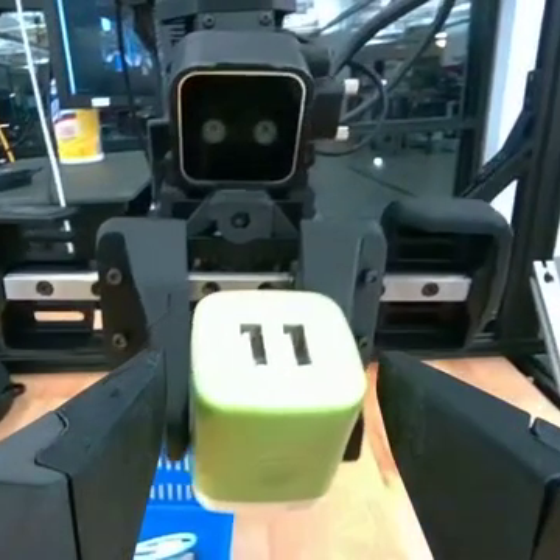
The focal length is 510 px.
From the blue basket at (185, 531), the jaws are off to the right as seen in the photo.
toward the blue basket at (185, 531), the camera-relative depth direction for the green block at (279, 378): farther
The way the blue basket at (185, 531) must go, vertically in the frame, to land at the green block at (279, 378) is up.
